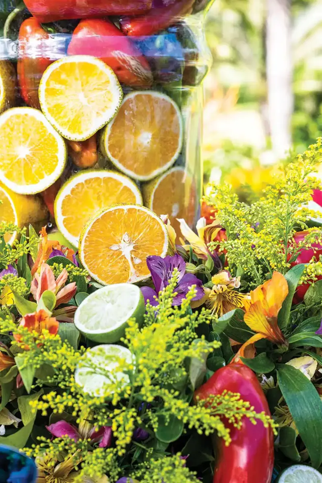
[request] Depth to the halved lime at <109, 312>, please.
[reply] 546 mm.
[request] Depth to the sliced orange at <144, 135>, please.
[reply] 743 mm.
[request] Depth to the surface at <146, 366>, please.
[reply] 498 mm.
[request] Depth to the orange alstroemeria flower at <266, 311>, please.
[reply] 552 mm.
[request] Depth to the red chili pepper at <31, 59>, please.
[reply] 730 mm.
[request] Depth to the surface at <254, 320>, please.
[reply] 553 mm.
